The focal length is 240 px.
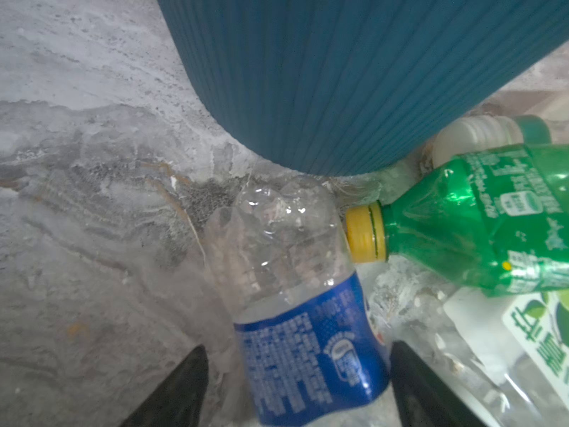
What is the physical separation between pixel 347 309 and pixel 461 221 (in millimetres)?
67

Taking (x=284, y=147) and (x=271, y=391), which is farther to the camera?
(x=284, y=147)

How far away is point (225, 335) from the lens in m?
0.13

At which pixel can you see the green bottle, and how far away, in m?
[500,228], 0.097 m

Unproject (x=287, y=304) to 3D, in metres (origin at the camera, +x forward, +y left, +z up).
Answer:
(0.093, -0.001, -0.033)

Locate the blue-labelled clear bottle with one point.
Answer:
(297,292)

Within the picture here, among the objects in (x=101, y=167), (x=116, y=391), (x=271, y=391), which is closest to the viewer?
(x=271, y=391)

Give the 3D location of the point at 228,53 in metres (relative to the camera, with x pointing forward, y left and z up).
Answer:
(0.090, 0.020, 0.054)

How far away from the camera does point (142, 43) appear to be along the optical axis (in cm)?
16.3

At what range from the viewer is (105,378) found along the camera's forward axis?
116 mm

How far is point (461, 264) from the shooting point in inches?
4.07

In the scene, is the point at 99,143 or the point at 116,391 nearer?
the point at 116,391

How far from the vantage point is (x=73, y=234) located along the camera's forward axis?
0.13 metres

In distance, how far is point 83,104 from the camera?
14.8 cm

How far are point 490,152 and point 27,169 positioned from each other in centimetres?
23.9

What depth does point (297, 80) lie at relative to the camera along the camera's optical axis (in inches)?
3.33

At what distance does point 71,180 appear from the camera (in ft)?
0.45

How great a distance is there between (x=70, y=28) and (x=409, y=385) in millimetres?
249

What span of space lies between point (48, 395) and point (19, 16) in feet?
0.65
